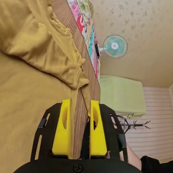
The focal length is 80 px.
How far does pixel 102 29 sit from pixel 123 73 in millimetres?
1540

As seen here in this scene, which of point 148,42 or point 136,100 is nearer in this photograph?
point 148,42

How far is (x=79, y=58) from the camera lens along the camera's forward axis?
0.568 meters

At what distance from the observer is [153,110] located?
2.423 metres

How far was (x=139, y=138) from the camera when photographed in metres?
2.121

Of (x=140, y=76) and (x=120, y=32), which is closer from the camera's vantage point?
(x=120, y=32)

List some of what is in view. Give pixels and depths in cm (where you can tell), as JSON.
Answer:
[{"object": "fan", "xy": [115, 46], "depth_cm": 142.4}, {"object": "bed", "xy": [83, 15]}]

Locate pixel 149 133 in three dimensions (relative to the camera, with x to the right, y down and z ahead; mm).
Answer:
(2166, 1459, 2113)

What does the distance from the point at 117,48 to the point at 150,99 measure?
8.036ft

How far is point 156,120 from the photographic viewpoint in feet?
7.357

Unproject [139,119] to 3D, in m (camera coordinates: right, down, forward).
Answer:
(1.802, 1.013, 2.403)

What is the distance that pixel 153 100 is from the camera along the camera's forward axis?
2592 mm

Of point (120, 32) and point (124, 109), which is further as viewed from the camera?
point (124, 109)

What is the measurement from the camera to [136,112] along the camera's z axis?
7.287 feet

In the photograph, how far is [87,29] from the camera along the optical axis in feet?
3.272

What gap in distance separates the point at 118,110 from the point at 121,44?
5.512 ft

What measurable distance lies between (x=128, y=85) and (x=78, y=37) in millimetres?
2414

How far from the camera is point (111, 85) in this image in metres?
2.581
